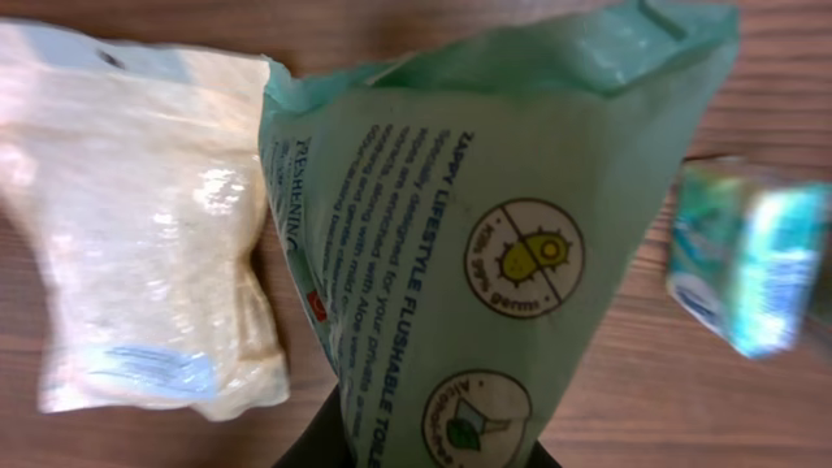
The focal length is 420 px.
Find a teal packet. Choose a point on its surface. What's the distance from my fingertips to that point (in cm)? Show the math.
Where the fingertips would meet: at (413, 384), depth: about 9.5 cm
Teal packet: at (746, 245), depth: about 16.6 cm
Forward = object depth - fingertip depth = 16.6 - 9.5 = 7.1 cm
Right of the fingertips: about 13.2 cm
Down from the fingertips: about -3.0 cm
Total distance = sqrt(forward^2 + right^2 + down^2) = sqrt(7.1^2 + 13.2^2 + (-3.0)^2) = 15.3 cm
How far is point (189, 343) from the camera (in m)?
0.23
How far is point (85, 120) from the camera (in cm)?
19.0
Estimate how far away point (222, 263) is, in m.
0.21
